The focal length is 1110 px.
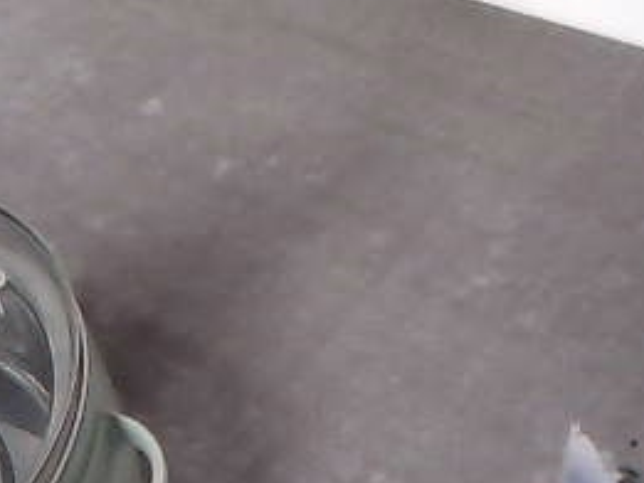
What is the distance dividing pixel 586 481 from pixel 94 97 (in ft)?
2.180

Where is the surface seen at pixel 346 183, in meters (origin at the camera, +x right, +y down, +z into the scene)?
(0.015, -0.036, 0.691)

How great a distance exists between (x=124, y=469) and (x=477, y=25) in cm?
45.9

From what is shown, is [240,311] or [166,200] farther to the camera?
[166,200]

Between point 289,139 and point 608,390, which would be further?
point 289,139

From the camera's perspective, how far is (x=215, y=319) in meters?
0.621

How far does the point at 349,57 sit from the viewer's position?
2.531ft

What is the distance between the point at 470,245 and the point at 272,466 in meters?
0.183

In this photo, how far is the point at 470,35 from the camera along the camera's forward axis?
782 mm

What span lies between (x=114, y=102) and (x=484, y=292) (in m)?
0.289

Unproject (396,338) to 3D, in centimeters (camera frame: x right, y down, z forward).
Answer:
(4.0, 5.3, 60.9)

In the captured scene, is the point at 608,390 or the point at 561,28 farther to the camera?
the point at 561,28

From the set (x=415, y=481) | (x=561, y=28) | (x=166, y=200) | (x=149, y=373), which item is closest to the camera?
(x=415, y=481)

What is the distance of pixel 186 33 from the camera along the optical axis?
80.1 centimetres

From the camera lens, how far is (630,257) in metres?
0.641

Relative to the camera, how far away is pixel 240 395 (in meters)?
0.586

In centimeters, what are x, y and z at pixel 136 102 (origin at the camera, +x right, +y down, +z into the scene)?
(-12.6, -9.5, 75.1)

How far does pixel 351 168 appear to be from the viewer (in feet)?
2.293

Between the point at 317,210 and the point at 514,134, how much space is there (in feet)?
0.445

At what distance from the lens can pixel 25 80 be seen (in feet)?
2.535

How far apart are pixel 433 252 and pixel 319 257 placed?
0.212 ft

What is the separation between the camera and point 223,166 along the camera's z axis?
706 mm

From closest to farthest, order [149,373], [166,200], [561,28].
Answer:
[149,373] → [166,200] → [561,28]
